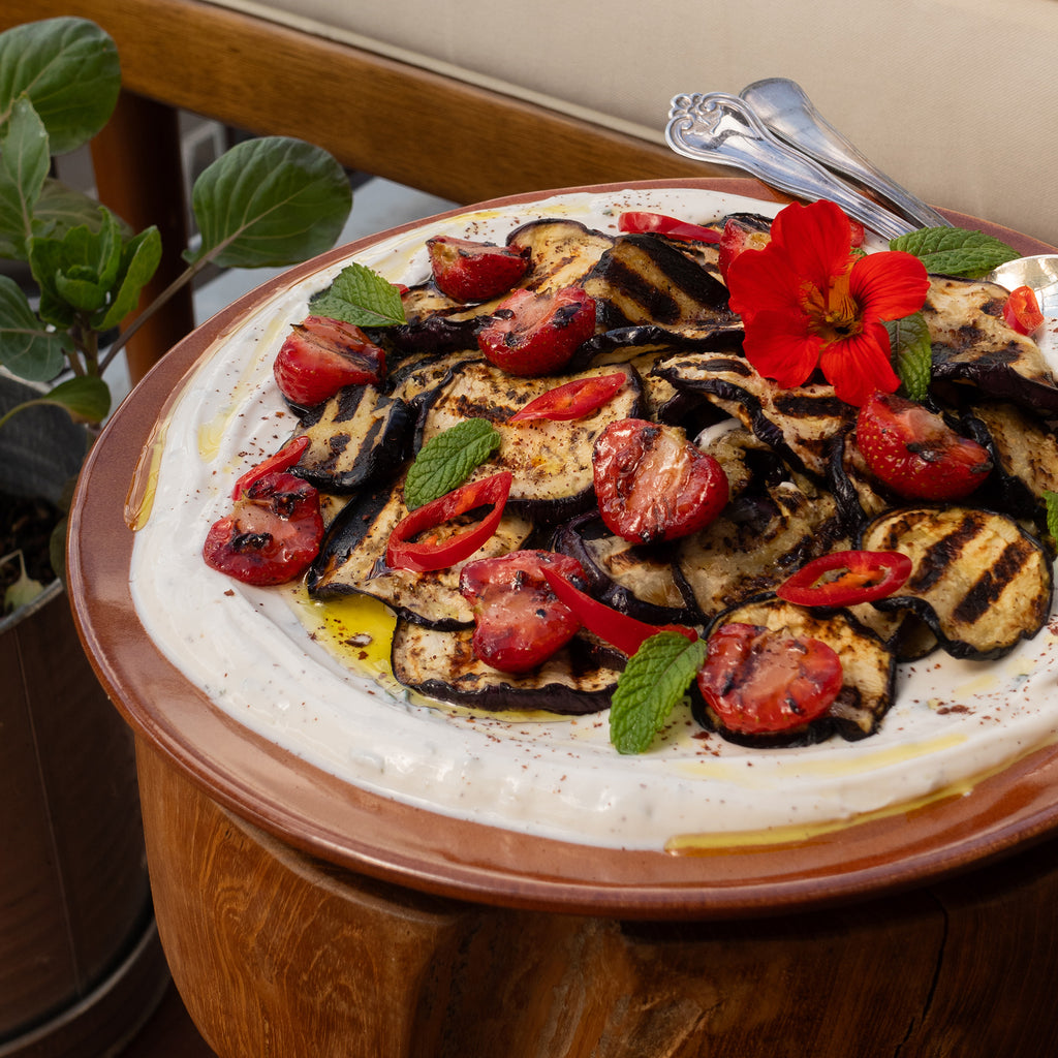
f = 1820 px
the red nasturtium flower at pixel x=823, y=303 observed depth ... 22.3in
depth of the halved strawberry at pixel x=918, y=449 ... 21.1in
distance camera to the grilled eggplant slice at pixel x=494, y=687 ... 20.4in
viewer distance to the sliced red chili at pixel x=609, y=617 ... 20.7in
